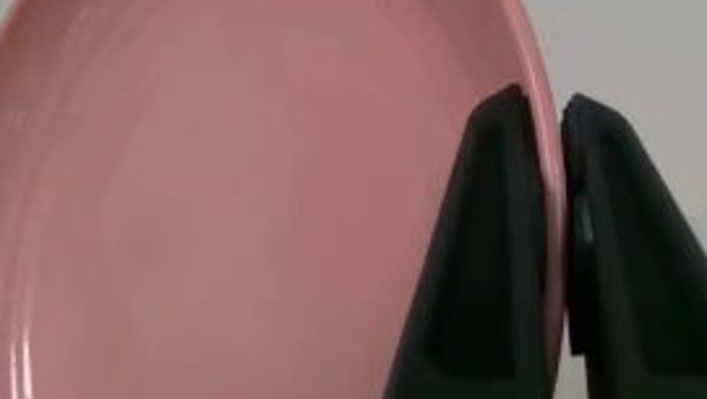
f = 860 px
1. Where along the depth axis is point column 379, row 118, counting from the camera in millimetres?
147 mm
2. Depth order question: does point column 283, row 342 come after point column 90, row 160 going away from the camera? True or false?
False
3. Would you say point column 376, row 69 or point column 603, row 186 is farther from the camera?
Point column 376, row 69
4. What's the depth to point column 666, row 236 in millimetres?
89 mm
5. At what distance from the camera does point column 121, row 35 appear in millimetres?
186 mm
